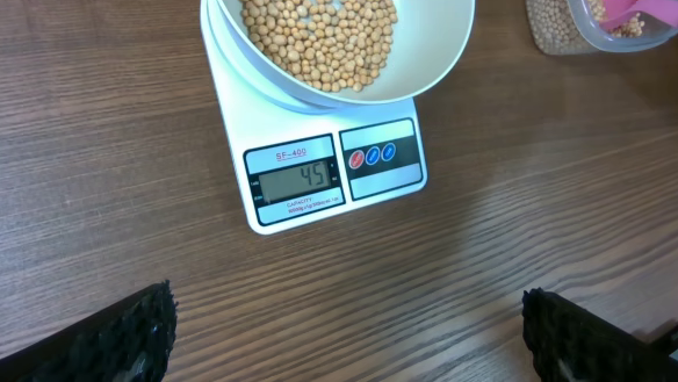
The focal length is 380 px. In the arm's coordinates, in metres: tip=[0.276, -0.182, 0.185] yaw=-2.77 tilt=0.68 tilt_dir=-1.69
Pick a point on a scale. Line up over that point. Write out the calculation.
Scale: pixel (327, 160)
Spot straight below the gripper: (261, 251)
Offset right in the picture ≈ 0.044 m
Offset up in the picture ≈ 0.068 m
Picture right, in the arm's axes = (cos(yaw), sin(yaw)) = (cos(-2.77), sin(-2.77)) = (-0.932, -0.363)
Picture up, in the arm's axes = (-sin(yaw), cos(yaw)) = (0.363, -0.932)
Move = offset right * picture right + offset up * picture up = 0.044 * (-0.932, -0.363) + 0.068 * (0.363, -0.932) = (-0.016, -0.079) m
New position = tip + move = (0.276, -0.182) + (-0.016, -0.079) = (0.260, -0.261) m
Distance to move = sqrt((-0.016)^2 + (-0.079)^2) = 0.081 m
Lined up before moving (within 0.02 m)? 0.081 >= 0.02, so no
